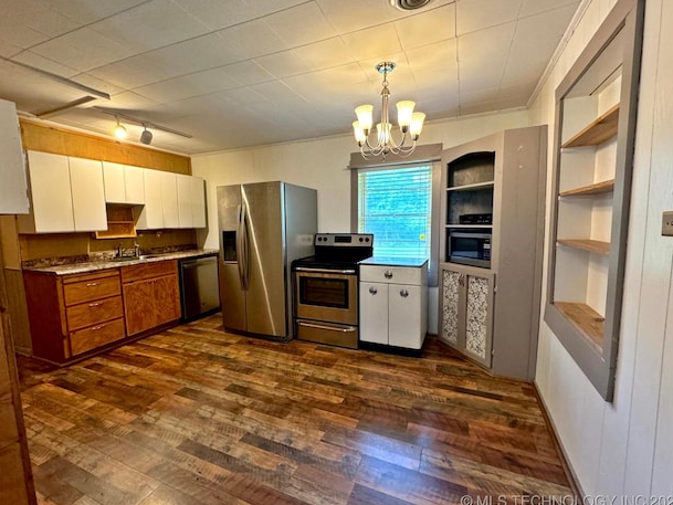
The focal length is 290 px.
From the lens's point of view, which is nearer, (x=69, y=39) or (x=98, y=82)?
(x=69, y=39)

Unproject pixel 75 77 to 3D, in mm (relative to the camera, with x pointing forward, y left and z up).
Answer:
(2188, 2007, 1345)

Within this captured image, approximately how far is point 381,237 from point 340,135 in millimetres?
1413

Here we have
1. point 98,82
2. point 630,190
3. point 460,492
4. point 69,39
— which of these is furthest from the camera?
point 98,82

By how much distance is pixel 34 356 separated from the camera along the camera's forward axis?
291cm

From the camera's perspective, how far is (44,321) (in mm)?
2785

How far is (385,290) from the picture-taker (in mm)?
2922

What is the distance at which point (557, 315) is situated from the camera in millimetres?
1840

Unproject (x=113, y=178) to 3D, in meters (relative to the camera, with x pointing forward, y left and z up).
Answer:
(3.43, 2.69, 0.89)

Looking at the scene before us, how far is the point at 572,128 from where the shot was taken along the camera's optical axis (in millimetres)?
1836

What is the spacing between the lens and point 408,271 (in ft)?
9.23

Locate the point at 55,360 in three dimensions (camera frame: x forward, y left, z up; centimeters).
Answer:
(278, 274, -105)

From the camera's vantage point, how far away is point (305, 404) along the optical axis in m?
2.15

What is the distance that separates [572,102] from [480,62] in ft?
2.20

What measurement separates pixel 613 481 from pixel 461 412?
95 centimetres

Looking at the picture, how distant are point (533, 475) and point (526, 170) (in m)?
2.01

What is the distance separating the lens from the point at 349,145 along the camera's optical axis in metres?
3.70

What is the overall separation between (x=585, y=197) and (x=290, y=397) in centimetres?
247

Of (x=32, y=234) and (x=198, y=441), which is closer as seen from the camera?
(x=198, y=441)

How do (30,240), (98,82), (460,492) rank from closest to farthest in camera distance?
(460,492) < (98,82) < (30,240)

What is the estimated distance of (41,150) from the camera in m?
3.08

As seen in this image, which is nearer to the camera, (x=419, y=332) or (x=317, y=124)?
(x=419, y=332)

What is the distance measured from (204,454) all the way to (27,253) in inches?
118
